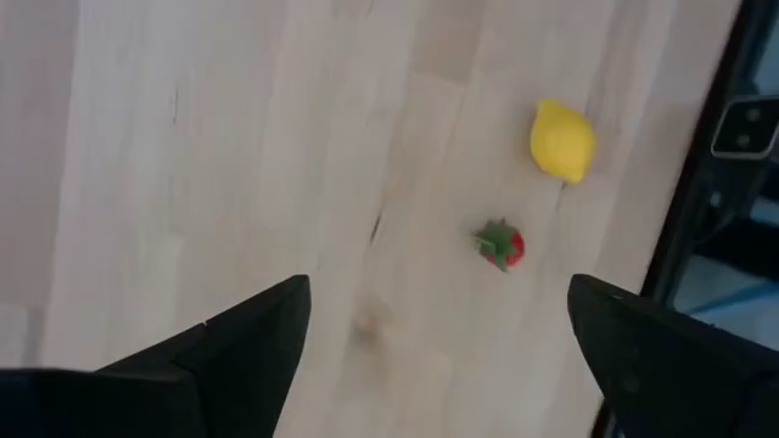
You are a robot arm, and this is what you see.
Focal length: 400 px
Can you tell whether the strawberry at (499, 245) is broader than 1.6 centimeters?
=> Yes
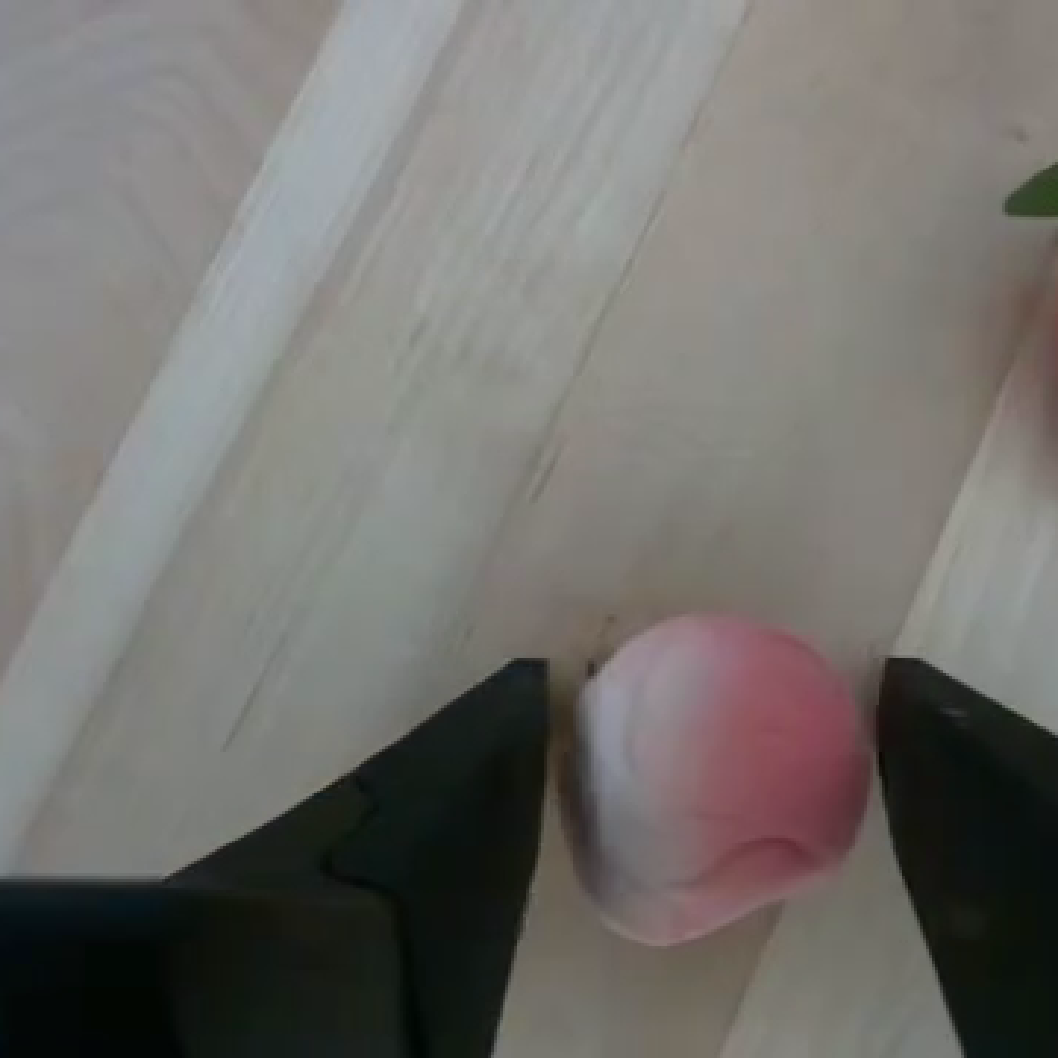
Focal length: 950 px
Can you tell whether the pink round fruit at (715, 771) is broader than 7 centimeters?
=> No
